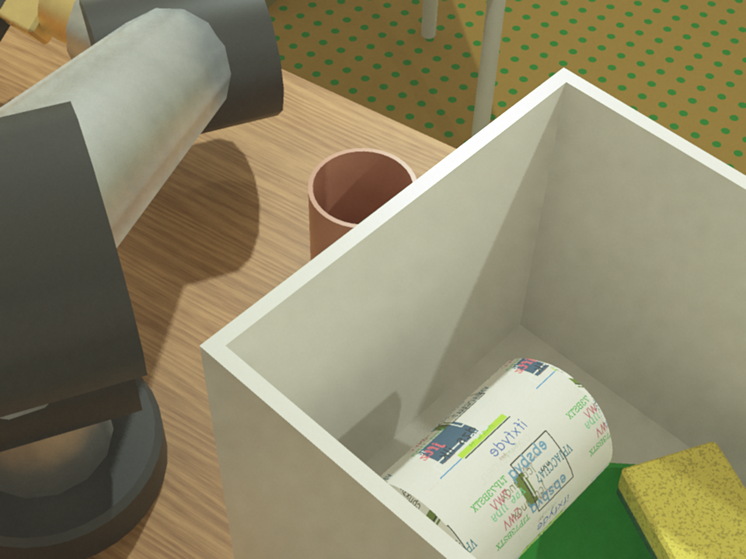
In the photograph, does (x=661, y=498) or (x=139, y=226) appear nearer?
(x=661, y=498)

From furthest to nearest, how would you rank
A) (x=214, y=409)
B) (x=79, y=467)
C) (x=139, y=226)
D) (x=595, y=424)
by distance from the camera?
1. (x=139, y=226)
2. (x=79, y=467)
3. (x=595, y=424)
4. (x=214, y=409)

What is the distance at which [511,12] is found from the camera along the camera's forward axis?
7.747 ft

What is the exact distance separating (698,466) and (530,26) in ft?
5.882

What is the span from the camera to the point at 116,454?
699mm

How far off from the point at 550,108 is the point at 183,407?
304 mm

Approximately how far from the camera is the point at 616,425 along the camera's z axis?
756 mm

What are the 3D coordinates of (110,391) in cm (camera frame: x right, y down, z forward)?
(-13.4, 5.8, 60.9)

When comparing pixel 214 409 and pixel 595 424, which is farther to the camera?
pixel 595 424

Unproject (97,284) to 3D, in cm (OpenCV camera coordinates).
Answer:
(-9.2, 0.2, 39.7)

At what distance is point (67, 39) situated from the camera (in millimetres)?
823

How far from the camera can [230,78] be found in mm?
789

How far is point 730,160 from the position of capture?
83.15 inches

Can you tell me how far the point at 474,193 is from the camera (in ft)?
2.066

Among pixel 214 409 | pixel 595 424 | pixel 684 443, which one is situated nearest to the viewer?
pixel 214 409

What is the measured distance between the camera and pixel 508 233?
697 millimetres

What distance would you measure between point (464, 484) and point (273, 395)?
0.410 feet

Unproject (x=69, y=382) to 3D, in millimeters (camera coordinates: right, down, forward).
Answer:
(-107, 36, 418)

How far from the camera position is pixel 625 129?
0.626 metres

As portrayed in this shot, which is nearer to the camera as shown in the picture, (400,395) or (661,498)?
(661,498)

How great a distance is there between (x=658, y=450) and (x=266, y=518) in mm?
276

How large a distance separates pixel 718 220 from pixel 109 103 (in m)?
0.312

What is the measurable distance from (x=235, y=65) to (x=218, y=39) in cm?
2.0
